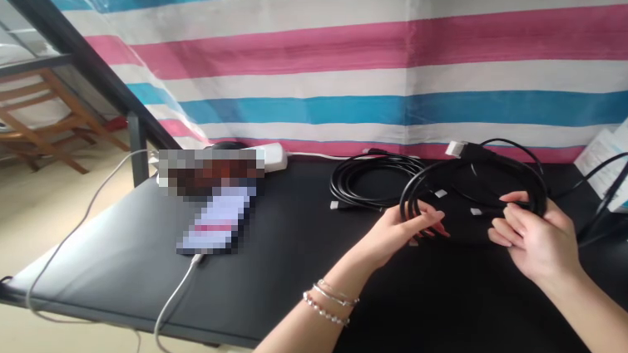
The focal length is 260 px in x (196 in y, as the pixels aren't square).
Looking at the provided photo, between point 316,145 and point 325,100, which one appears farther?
point 316,145

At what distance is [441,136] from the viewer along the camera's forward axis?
43.4cm

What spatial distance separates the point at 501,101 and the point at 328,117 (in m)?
0.29

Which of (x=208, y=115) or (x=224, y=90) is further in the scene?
(x=208, y=115)

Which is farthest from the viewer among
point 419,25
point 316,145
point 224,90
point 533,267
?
point 316,145

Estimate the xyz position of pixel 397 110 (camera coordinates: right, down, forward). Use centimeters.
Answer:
(14.0, -14.5, 40.5)

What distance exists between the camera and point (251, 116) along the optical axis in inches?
20.58

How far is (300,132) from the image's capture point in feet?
1.74

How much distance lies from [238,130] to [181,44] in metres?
0.23

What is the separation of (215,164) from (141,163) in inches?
8.48

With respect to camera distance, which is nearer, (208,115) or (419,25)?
(419,25)

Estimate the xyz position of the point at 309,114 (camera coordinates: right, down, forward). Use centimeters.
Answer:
(-0.8, -15.2, 47.6)

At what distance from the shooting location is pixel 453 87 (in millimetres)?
341

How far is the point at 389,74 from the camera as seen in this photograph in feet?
1.14

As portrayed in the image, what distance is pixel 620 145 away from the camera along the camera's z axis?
30.1 centimetres

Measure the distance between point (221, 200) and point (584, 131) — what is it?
0.63 metres

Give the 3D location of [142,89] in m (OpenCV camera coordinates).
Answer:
(-0.405, -0.282, 0.679)

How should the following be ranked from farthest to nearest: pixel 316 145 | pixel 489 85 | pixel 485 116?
pixel 316 145 → pixel 485 116 → pixel 489 85

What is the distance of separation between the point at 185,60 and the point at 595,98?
62.4 centimetres

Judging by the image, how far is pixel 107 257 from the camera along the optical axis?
460 millimetres

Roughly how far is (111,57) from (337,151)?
55.7cm

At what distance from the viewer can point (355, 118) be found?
0.45 metres

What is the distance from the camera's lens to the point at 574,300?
20.6cm
